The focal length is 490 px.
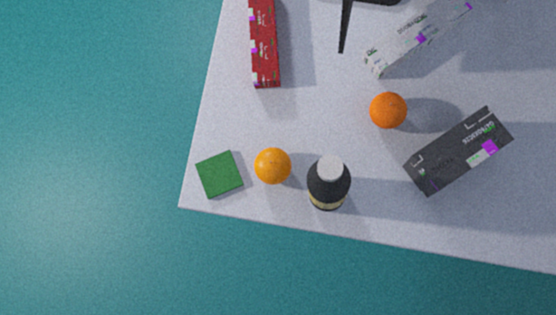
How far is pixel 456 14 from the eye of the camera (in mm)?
797

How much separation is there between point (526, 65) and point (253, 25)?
1.501 feet

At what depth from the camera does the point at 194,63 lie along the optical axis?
1596 millimetres

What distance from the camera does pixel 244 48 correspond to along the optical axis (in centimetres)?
85.6

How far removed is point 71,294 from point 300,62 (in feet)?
3.535

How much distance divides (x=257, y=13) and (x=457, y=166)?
409 mm

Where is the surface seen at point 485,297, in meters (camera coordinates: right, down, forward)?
(0.580, 0.390, 1.380)

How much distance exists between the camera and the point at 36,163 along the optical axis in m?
1.571

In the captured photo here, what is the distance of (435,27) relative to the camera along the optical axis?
796 millimetres

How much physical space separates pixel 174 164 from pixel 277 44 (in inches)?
31.18

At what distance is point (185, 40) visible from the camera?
5.299ft

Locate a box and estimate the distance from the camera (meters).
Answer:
(263, 34), 0.822 meters

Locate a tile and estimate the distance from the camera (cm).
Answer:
(218,174), 80.4 cm

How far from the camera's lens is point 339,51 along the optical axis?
2.387 ft

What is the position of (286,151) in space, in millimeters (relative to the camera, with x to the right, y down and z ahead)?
(14, -10, 813)

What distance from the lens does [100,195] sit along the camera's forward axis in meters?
1.532
